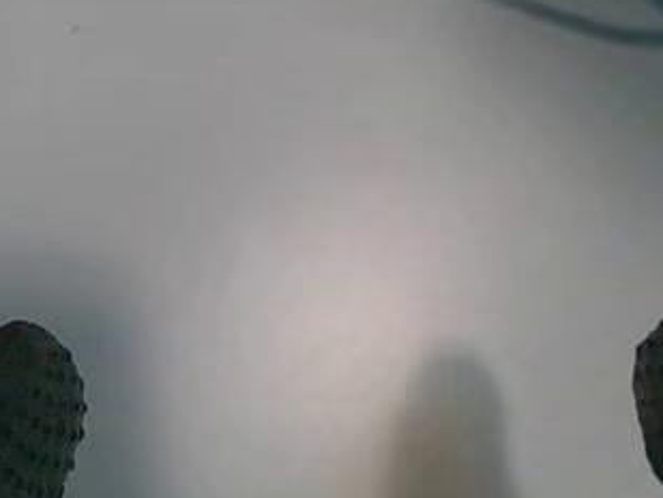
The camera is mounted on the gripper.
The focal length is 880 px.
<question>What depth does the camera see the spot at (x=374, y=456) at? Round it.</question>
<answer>0.13 m.</answer>
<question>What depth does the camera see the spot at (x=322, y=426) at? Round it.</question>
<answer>0.13 m.</answer>
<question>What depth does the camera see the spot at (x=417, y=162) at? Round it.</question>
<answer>0.16 m.</answer>
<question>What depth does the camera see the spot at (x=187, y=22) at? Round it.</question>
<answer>0.17 m.</answer>
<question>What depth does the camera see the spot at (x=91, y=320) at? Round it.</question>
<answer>0.12 m.</answer>
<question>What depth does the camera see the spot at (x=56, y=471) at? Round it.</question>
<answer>0.09 m.</answer>
